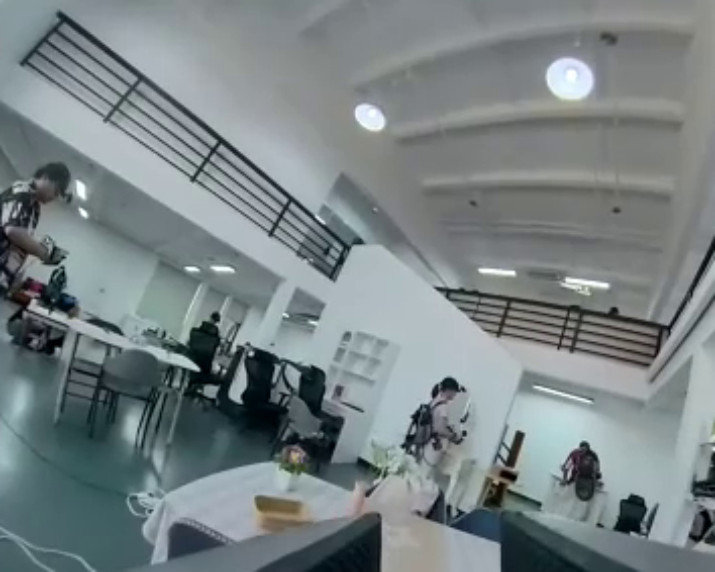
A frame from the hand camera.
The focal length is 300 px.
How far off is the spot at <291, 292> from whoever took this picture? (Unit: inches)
220.7 in
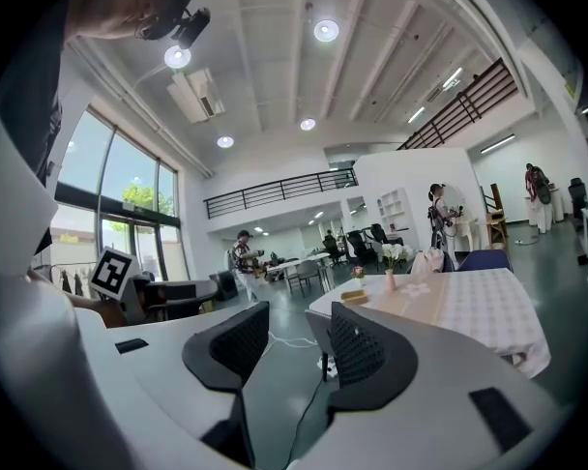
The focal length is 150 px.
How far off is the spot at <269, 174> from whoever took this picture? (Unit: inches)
208.7 in
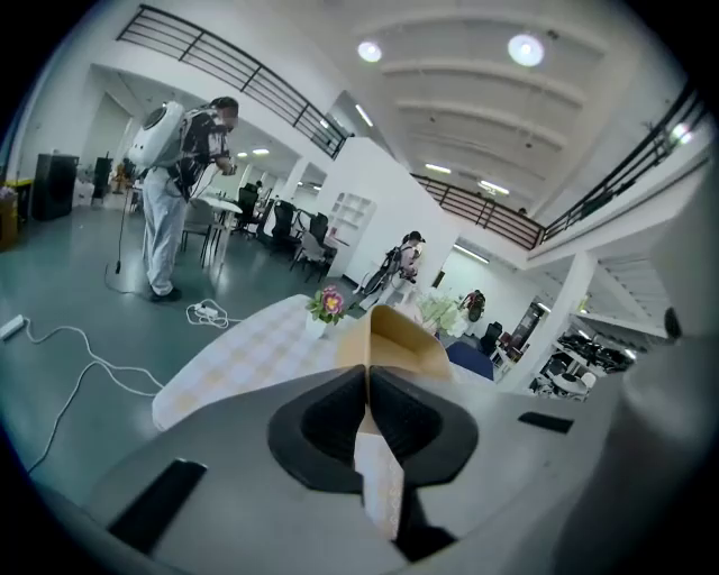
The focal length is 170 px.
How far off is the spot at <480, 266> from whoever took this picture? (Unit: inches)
179.6 in
